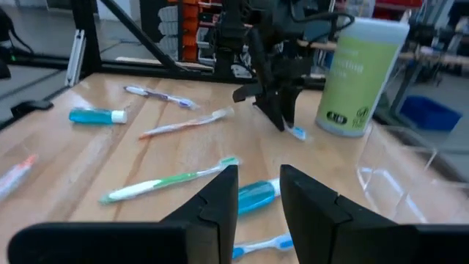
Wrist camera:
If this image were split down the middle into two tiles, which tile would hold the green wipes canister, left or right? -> right
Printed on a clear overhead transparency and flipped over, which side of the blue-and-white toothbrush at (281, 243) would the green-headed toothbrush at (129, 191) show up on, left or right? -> right
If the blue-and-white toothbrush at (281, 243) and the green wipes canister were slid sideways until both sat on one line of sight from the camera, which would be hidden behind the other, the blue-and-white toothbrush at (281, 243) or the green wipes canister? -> the green wipes canister
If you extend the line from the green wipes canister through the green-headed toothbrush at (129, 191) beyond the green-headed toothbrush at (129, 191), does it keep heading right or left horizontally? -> left
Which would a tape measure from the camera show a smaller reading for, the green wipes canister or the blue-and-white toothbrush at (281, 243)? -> the blue-and-white toothbrush
